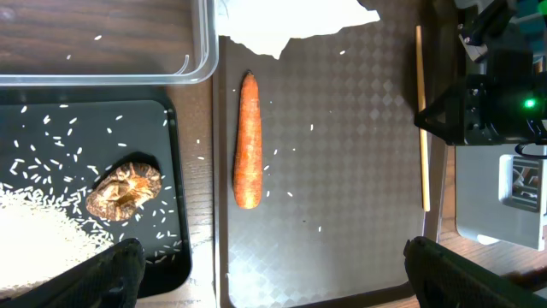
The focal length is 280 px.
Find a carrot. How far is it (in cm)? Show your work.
Pixel: (248, 168)
Opposite edges: (247, 72), (247, 208)
Span in the image = 208 - 72 = 136 px
Actual span ~ 13.8 cm
Distance from the camera = focal length * actual span / span in the image = 280 * 13.8 / 136 = 28.4 cm
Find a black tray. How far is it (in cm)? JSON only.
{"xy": [141, 103], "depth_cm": 26.1}
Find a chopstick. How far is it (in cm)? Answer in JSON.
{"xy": [424, 151], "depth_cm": 37.1}
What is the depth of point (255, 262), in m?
0.317
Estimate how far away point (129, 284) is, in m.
0.087
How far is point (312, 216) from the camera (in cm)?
33.2
